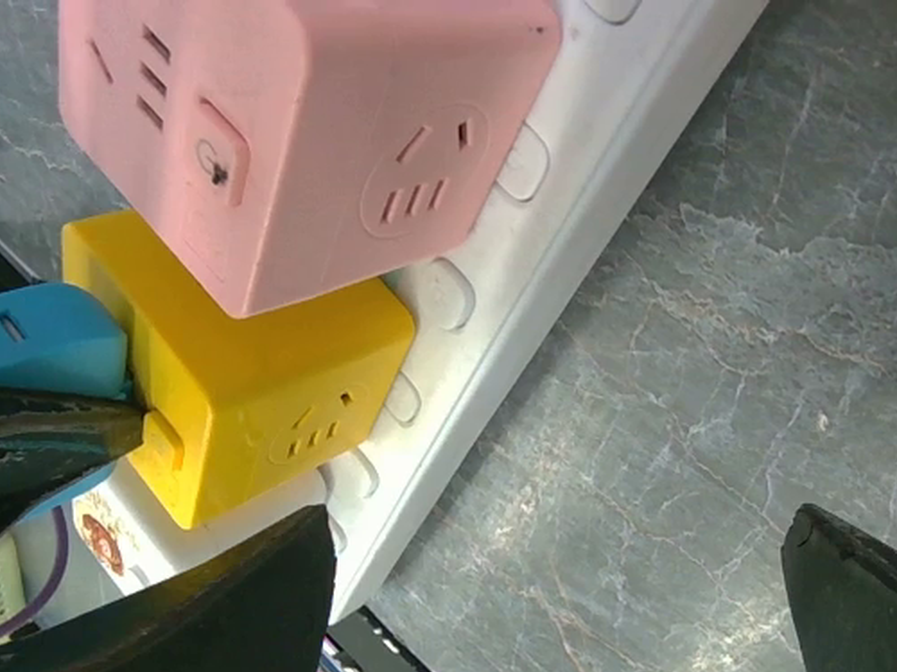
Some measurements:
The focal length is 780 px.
[request] To make the pink charger bump the white power strip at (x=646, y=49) by a sideways shove, should the shove go rightward or leftward, as the camera sees it? Return JSON.
[reply] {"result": "rightward"}
[request] To swap the white power strip and the pink charger, which way should someone at the camera slide the white power strip, left or right? Return JSON.
[reply] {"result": "left"}
